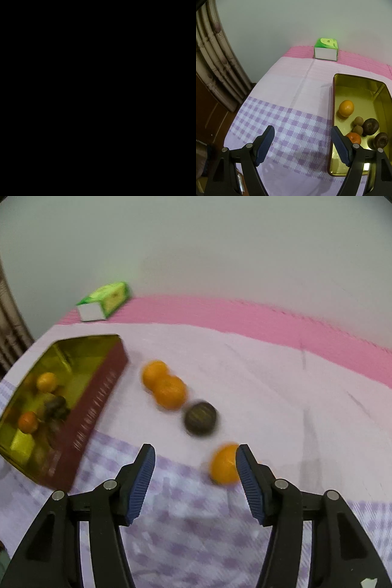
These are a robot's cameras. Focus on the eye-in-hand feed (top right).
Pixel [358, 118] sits 16.2 centimetres from the camera.
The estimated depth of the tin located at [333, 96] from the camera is 17.8 centimetres.
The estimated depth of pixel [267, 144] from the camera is 8.3 centimetres.
